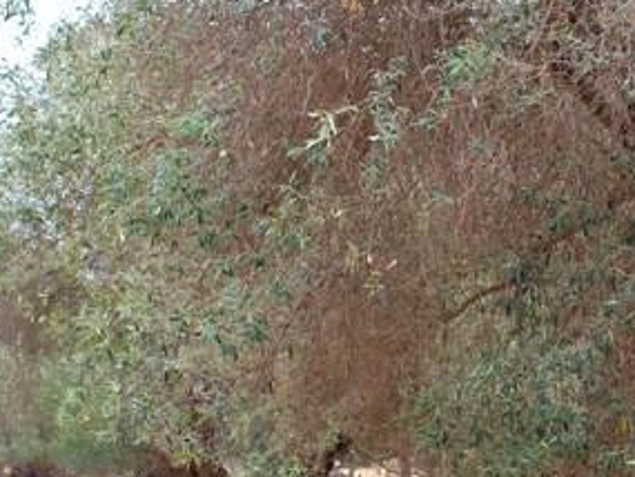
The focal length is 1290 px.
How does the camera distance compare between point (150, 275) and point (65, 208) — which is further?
point (65, 208)

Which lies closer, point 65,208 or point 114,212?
point 114,212

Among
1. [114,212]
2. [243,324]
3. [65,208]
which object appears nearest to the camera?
[243,324]

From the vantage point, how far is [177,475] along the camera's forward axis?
27.3 metres

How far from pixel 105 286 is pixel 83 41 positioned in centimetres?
166

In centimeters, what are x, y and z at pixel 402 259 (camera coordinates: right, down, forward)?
(51, 13, 777)

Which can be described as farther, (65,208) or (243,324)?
(65,208)

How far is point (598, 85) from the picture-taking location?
6.46 meters

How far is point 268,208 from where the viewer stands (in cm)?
739

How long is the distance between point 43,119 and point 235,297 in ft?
10.3

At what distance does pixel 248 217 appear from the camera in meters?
7.41

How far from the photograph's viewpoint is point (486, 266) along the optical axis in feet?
26.3

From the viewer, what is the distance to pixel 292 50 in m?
7.36

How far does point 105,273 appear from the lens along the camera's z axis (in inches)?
391

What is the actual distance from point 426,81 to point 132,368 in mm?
2260

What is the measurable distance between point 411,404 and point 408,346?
0.48 meters

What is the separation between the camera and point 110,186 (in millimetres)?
7343

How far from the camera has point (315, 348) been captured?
867cm

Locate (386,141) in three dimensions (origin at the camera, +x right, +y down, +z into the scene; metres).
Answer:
(0.33, -0.45, 6.10)

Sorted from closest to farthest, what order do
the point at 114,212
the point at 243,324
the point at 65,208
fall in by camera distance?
the point at 243,324, the point at 114,212, the point at 65,208

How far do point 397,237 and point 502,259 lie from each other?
670 millimetres

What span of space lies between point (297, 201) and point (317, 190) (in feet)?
0.63

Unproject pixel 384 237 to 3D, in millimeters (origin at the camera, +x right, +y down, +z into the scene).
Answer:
(386, -6, 7486)
